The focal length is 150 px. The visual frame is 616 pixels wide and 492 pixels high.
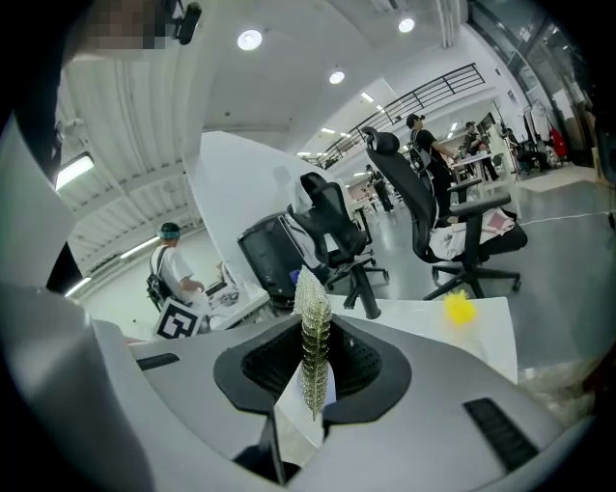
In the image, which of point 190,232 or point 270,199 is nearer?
point 270,199

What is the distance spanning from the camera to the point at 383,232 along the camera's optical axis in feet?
8.38

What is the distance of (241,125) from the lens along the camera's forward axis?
4362 millimetres

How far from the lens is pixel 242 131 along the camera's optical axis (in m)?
4.59

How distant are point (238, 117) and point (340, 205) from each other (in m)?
5.71

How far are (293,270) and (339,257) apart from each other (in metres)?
0.60

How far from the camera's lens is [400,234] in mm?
2103

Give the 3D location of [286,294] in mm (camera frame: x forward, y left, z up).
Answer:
(1594, 246, -549)

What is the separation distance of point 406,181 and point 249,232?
144.3 cm

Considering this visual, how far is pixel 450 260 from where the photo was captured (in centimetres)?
46.3

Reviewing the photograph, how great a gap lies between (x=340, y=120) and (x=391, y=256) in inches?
232.12

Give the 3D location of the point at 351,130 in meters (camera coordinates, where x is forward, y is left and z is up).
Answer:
(4.610, -1.649, 4.469)

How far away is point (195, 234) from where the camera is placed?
11.923 feet

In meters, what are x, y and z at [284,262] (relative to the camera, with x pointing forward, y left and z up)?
(1.565, 0.256, -0.183)

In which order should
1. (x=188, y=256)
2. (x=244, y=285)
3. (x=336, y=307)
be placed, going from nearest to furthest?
1. (x=336, y=307)
2. (x=244, y=285)
3. (x=188, y=256)

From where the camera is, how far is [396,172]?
0.58 meters

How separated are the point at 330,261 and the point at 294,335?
1.22m

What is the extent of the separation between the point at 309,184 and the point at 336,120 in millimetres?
5839

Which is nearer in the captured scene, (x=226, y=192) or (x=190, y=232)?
(x=226, y=192)

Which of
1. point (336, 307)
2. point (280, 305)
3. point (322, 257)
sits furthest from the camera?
point (280, 305)

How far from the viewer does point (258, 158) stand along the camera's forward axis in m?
2.56

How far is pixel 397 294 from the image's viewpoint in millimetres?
1051

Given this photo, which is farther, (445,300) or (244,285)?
(244,285)
